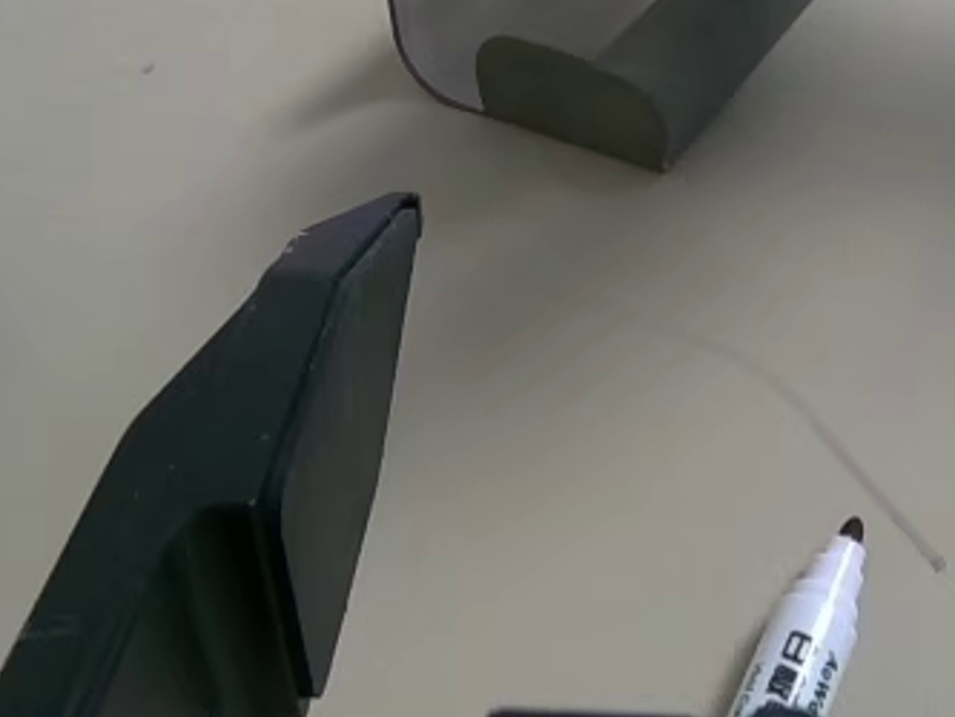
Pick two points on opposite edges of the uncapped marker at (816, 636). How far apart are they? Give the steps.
Actual size ≈ 1.4 cm
Edges: (773, 617), (852, 652)
Size in pixels = √((852 − 773)² + (652 − 617)²) = 86 px
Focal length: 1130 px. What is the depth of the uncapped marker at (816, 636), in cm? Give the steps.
Distance from the camera = focal length × actual size / size in pixels = 1130 × 1.4 / 86 = 18.4 cm
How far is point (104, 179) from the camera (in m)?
0.30
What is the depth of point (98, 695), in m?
0.07
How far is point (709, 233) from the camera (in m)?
0.27
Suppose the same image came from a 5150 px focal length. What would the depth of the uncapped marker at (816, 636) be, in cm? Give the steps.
Distance from the camera = focal length × actual size / size in pixels = 5150 × 1.4 / 86 = 83.8 cm
